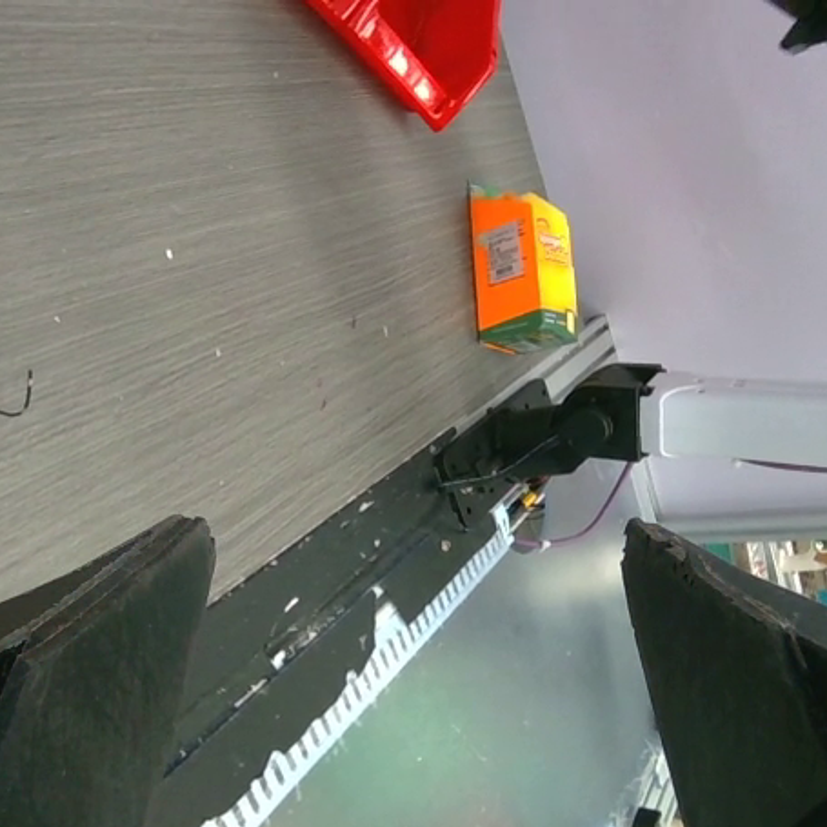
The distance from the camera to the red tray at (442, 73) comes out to 60.2cm.
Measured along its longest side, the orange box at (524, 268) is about 13.8cm.
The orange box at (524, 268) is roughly 8.9cm across.
